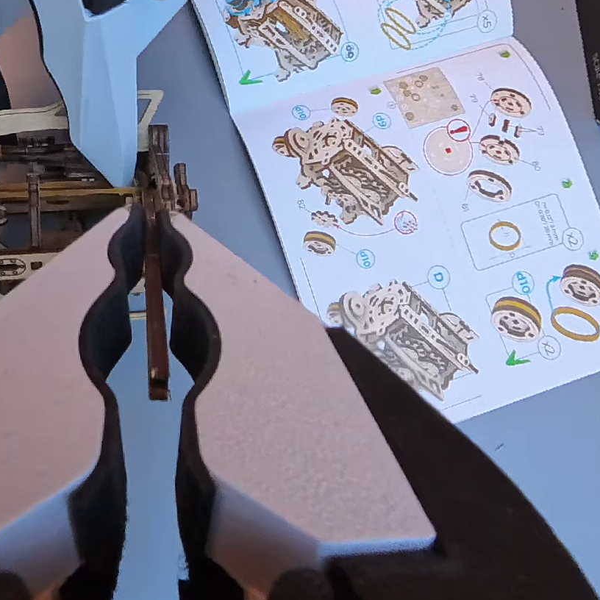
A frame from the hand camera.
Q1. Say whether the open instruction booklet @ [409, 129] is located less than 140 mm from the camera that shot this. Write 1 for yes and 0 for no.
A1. 0

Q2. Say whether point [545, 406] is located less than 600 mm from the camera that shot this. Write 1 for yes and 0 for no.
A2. 1

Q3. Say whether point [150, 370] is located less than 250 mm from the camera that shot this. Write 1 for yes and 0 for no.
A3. 1

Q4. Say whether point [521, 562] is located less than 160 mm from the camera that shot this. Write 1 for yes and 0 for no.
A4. 1

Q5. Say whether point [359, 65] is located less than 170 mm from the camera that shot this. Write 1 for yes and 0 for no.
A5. 0

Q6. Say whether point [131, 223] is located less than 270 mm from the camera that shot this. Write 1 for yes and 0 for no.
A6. 1

